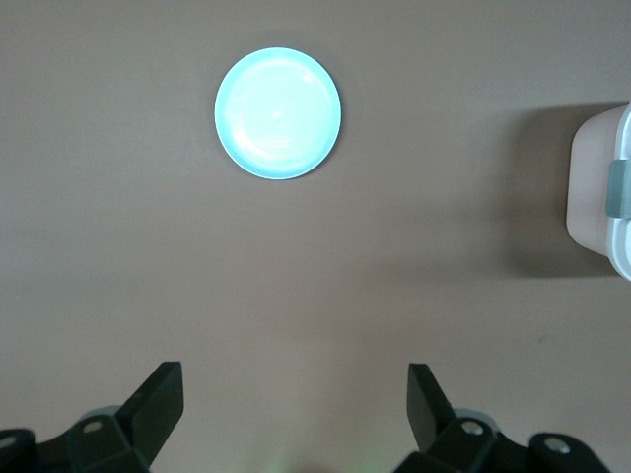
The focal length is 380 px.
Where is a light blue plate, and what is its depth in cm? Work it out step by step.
Position in the image: (278, 112)
Opposite edges: (278, 47), (278, 179)
Apparent size = 179 − 47 = 132 px
Real size ≈ 18.7 cm
Depth = focal length × real size ÷ apparent size = 380 × 18.7 ÷ 132 = 53.8 cm
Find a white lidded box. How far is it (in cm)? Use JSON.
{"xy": [601, 192], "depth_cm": 47.1}
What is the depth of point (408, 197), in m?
0.585
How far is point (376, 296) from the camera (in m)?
0.615
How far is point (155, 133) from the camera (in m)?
0.587
